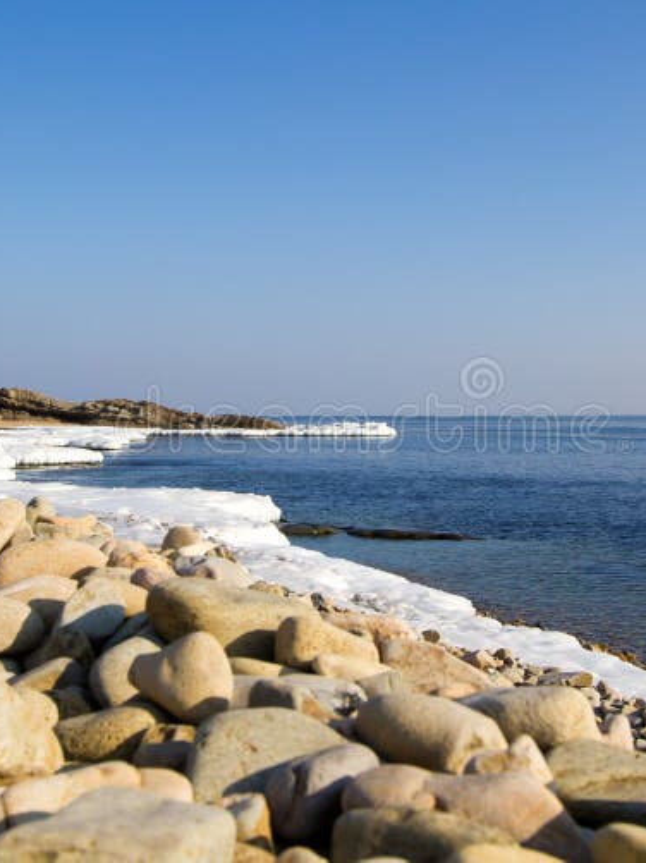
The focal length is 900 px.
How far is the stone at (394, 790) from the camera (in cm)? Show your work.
Edges: (341, 792), (432, 789)
True size ≈ 35.5 cm
Size in pixels = sqrt((432 - 341)^2 + (792 - 789)^2) = 91 px
Depth = focal length * true size / size in pixels = 900 * 35.5 / 91 = 351.1 cm
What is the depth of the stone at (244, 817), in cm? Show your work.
Edges: (247, 792), (247, 845)
True size ≈ 20.6 cm
Size in pixels = 845 - 792 = 53 px
Depth = focal length * true size / size in pixels = 900 * 20.6 / 53 = 349.8 cm
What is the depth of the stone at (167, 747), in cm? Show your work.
Edges: (136, 747), (192, 747)
True size ≈ 26.4 cm
Size in pixels = 192 - 136 = 56 px
Depth = focal length * true size / size in pixels = 900 * 26.4 / 56 = 424.3 cm
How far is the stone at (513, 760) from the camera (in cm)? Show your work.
Edges: (463, 767), (553, 778)
True size ≈ 39.2 cm
Size in pixels = sqrt((553 - 463)^2 + (778 - 767)^2) = 91 px
Depth = focal length * true size / size in pixels = 900 * 39.2 / 91 = 387.7 cm
